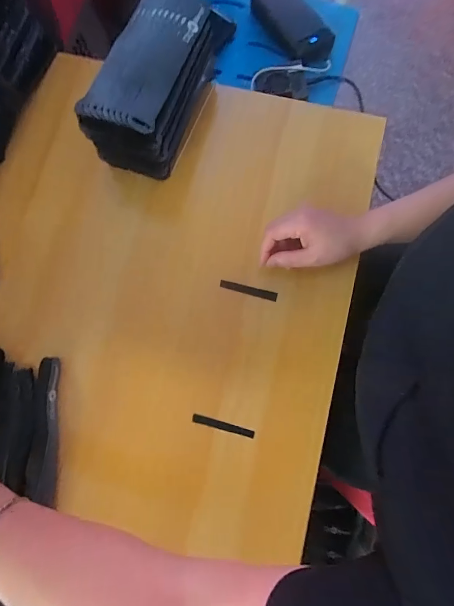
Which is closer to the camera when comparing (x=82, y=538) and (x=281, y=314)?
(x=82, y=538)

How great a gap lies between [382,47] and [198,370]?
63.41 inches

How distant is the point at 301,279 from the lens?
1.440 ft

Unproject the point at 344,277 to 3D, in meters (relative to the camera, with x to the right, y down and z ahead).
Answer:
(0.144, -0.031, 0.431)

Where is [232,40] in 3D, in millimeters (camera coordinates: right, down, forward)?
(11, -494, 665)

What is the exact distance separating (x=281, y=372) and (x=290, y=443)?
8.0 centimetres

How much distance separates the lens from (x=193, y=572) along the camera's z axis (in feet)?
0.82

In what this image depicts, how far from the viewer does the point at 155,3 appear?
0.42 m

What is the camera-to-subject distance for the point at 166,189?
0.49 m

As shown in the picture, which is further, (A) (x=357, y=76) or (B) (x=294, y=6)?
(A) (x=357, y=76)

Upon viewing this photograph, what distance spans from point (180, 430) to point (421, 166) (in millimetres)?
1348

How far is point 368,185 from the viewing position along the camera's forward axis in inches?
19.86

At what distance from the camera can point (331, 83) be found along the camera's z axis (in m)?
0.64

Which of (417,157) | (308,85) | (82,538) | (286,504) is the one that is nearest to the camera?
(82,538)

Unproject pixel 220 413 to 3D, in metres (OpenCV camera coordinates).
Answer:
(-0.008, 0.131, 0.417)

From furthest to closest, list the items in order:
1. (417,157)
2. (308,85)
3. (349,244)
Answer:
(417,157), (308,85), (349,244)

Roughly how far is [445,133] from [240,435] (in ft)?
4.84

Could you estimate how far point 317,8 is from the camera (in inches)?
27.43

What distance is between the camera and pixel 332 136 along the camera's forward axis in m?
0.51

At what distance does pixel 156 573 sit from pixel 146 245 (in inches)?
14.36

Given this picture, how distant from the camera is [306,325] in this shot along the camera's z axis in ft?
1.41

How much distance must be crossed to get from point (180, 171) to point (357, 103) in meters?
0.41

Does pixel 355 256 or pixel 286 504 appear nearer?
pixel 286 504
